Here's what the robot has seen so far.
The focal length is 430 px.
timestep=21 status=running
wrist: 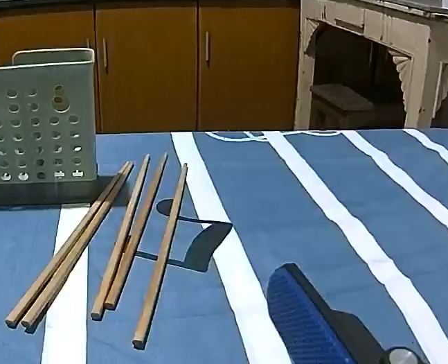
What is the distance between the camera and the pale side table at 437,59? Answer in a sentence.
In camera coordinates, the pale side table at 437,59 has a depth of 0.899 meters.
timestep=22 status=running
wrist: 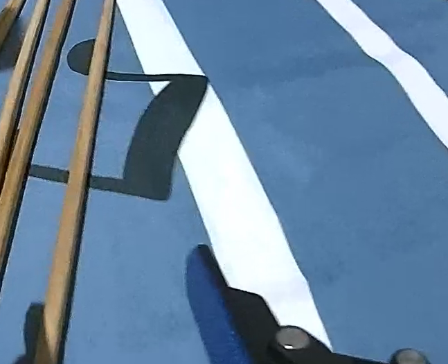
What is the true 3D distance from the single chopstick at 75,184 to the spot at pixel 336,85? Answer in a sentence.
Measured point to point, the single chopstick at 75,184 and the spot at pixel 336,85 are 0.143 meters apart.
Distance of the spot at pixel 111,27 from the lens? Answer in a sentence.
The spot at pixel 111,27 has a depth from the camera of 0.236 meters.
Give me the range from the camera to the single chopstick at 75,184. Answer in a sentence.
In this image, the depth of the single chopstick at 75,184 is roughly 0.166 meters.
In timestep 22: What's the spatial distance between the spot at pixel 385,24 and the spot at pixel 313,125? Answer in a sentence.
The vector from the spot at pixel 385,24 to the spot at pixel 313,125 has a length of 0.121 meters.
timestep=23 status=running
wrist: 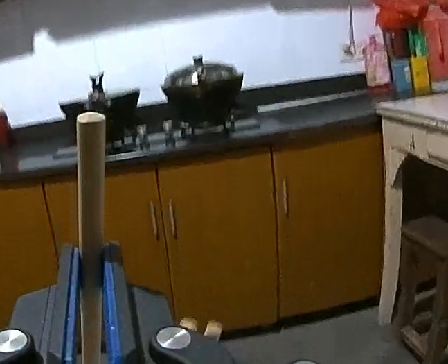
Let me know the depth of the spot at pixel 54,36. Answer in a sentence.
The camera's distance to the spot at pixel 54,36 comes out to 1.742 meters.
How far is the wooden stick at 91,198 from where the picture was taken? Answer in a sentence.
The distance between the lens and the wooden stick at 91,198 is 0.105 meters.
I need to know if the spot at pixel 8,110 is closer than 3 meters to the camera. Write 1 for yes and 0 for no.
1
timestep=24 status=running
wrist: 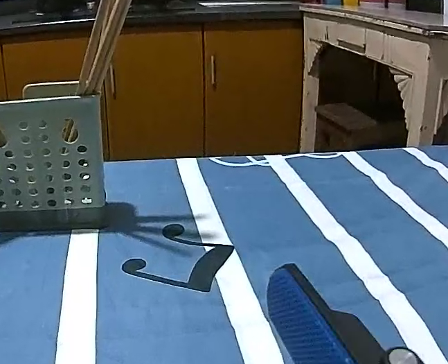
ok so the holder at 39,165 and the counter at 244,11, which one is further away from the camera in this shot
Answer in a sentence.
In this photo, of the holder at 39,165 and the counter at 244,11, the more distant one is the counter.
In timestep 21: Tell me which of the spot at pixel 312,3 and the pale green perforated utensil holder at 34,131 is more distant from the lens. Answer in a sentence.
When the spot at pixel 312,3 and the pale green perforated utensil holder at 34,131 are compared by camera distance, the farther is the spot at pixel 312,3.
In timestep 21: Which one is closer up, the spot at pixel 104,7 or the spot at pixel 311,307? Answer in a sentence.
Of the spot at pixel 104,7 and the spot at pixel 311,307, the camera is closer to the spot at pixel 311,307.
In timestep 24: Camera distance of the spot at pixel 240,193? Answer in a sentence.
The camera is separated from the spot at pixel 240,193 by 0.530 meters.
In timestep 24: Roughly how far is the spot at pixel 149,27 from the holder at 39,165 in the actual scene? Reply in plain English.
Straight-line distance, the spot at pixel 149,27 to the holder at 39,165: 1.229 meters.
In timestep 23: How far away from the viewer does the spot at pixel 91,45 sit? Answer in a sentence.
The depth of the spot at pixel 91,45 is 1.774 meters.
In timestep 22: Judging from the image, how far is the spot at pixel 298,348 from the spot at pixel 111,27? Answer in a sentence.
Between the spot at pixel 298,348 and the spot at pixel 111,27, the distance is 0.214 meters.
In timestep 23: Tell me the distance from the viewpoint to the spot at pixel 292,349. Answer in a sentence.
The z-distance from the camera to the spot at pixel 292,349 is 1.478 meters.
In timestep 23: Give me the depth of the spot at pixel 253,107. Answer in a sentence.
The depth of the spot at pixel 253,107 is 1.896 meters.
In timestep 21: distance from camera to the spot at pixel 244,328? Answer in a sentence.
Looking through the camera, the spot at pixel 244,328 is about 0.292 meters away.
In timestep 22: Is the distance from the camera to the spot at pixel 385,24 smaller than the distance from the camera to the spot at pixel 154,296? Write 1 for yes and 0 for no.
0
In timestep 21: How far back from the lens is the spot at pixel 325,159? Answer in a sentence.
The camera is separated from the spot at pixel 325,159 by 0.555 meters.
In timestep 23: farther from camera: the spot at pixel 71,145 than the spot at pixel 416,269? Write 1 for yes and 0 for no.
1
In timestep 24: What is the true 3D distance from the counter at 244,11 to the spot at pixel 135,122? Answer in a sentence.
The Euclidean distance from the counter at 244,11 to the spot at pixel 135,122 measures 0.612 meters.
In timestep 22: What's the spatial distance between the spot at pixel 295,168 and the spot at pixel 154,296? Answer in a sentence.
The estimated distance from the spot at pixel 154,296 to the spot at pixel 295,168 is 0.081 meters.
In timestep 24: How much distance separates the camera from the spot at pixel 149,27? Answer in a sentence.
The estimated depth of the spot at pixel 149,27 from the camera is 1.488 meters.
